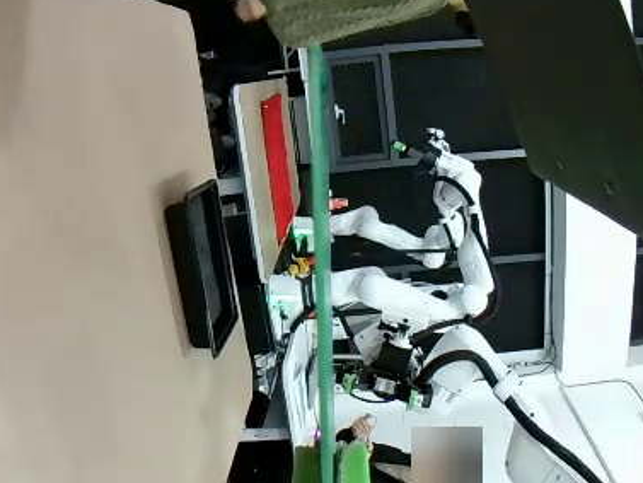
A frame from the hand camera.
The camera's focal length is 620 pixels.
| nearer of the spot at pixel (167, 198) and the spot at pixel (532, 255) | the spot at pixel (167, 198) |
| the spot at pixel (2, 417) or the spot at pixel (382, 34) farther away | the spot at pixel (382, 34) |
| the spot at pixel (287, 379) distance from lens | 2.01 meters |
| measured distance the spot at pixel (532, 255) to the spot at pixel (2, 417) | 4.93 meters |
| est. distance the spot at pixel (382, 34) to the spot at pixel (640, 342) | 3.40 meters |
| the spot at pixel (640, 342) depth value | 4.91 meters |
